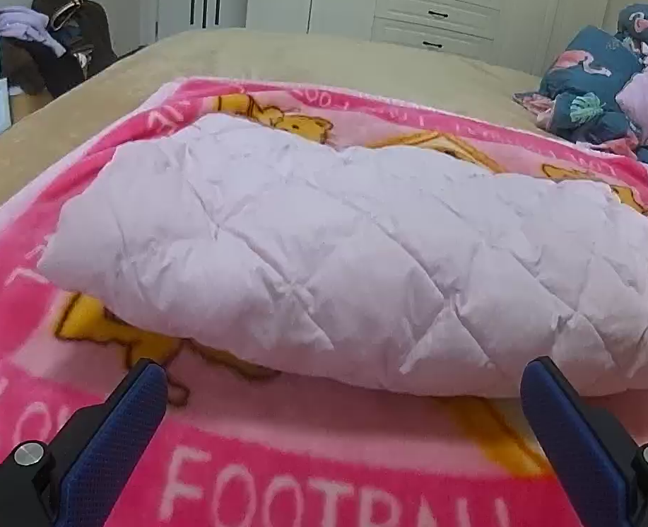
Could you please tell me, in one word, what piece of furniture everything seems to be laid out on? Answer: Bed
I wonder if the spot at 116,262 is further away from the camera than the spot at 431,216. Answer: no
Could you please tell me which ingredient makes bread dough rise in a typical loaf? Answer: Yeast
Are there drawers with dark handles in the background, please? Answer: Yes, white drawers with dark handles.
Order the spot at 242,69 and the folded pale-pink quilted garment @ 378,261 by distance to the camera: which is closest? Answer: the folded pale-pink quilted garment @ 378,261
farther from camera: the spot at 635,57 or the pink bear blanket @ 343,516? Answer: the spot at 635,57
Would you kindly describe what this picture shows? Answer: A pale, quilted item lies folded on a pink blanket with yellow cartoon figures and lettering, between two dark blue gripper fingers, with piles of fabric and white cabinets behind.
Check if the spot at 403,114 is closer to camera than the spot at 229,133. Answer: no
